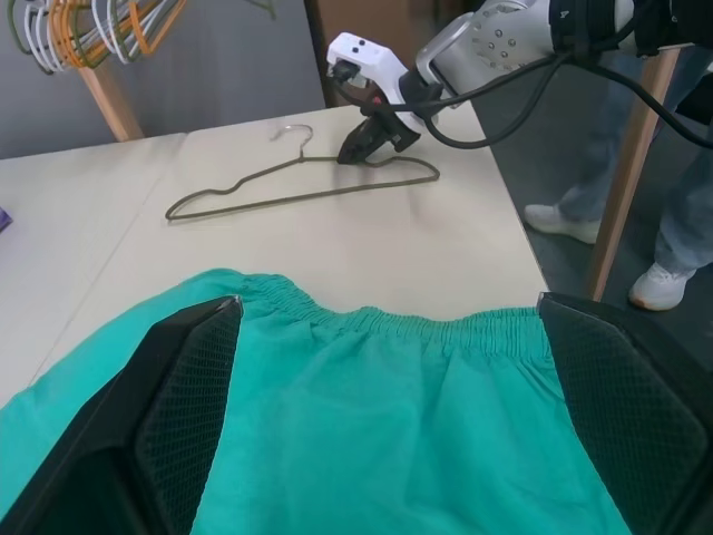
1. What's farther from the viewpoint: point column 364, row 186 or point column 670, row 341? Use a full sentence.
Seen from the camera, of point column 364, row 186 and point column 670, row 341 the further one is point column 364, row 186.
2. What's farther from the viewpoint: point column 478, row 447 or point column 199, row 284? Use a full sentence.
Seen from the camera, of point column 478, row 447 and point column 199, row 284 the further one is point column 199, row 284.
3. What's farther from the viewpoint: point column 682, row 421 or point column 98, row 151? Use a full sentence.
Seen from the camera, of point column 682, row 421 and point column 98, row 151 the further one is point column 98, row 151.
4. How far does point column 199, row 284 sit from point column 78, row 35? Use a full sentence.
The direct distance between point column 78, row 35 and point column 199, row 284 works out to 13.2 inches.
